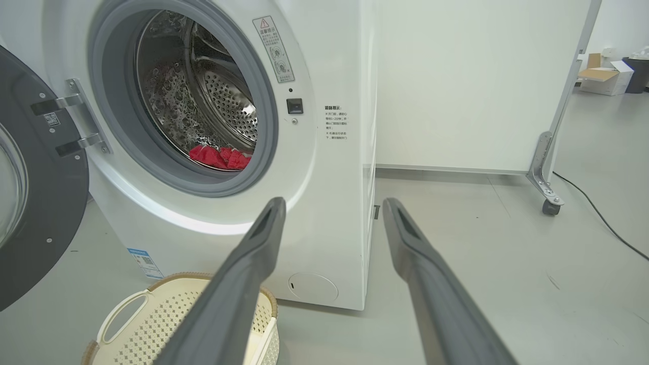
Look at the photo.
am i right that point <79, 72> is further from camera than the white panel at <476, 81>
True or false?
False.

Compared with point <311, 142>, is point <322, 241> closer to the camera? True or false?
False.

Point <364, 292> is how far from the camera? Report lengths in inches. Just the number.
19.9

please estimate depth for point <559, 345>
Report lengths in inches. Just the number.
18.0

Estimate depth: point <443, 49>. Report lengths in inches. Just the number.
28.1

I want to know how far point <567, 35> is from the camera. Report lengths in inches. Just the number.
24.3

